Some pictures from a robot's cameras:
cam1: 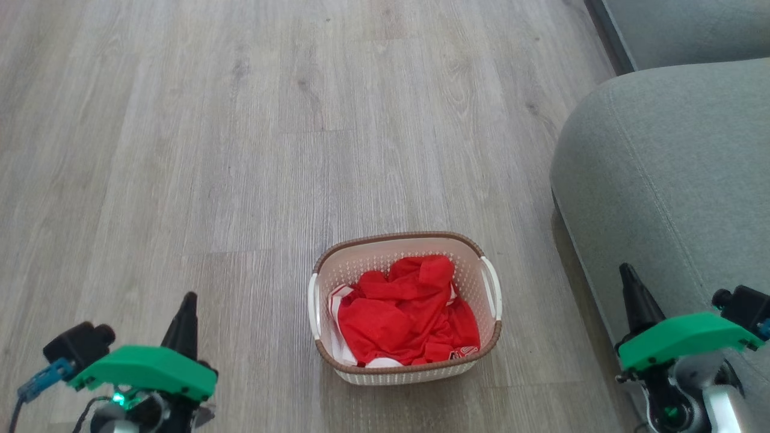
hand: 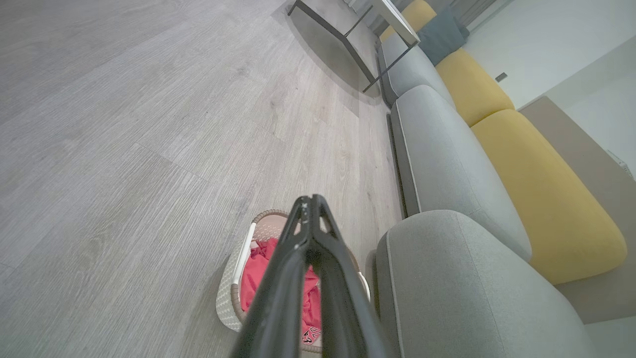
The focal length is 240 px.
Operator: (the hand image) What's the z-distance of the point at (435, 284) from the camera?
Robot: Roughly 59.3 cm
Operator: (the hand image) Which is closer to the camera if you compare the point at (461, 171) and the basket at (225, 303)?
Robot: The basket at (225, 303)
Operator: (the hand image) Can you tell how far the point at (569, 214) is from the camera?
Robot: Roughly 114.4 cm
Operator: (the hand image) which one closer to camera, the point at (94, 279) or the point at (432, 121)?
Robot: The point at (94, 279)
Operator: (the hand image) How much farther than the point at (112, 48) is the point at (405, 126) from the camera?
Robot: Roughly 87.6 cm
